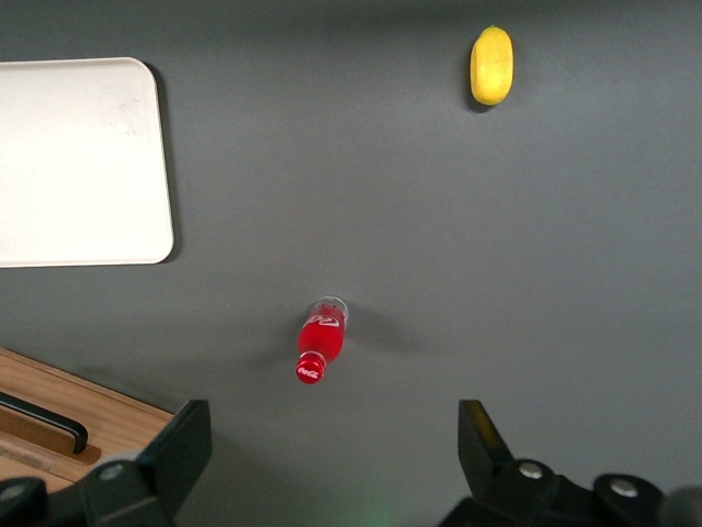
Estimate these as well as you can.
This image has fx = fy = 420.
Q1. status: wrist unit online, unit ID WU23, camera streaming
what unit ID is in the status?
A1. WU23

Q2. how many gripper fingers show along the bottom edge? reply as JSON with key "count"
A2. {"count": 2}

Q3. How far would I have to move to get from the handle at (59, 421) to the point at (225, 178) in a straight line? Roughly is fine.
A3. approx. 36 centimetres

Q4. If I'm looking through this camera, how far away is the handle at (59, 421)? Roughly is fine.
A4. approx. 50 centimetres

Q5. Can you tell if the point at (680, 355) is more than 24 centimetres away from the camera?
A5. yes

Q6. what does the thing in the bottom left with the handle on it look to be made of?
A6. It looks like wood, or a wood-grain finish.

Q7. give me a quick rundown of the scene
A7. A plain grey surface with a small red bottle near the middle, a yellow oblong object at the upper right and a pale rounded-corner tray or board at the left. A wooden piece with a black handle sits at the lower left, and dark gripper parts show along the bottom.

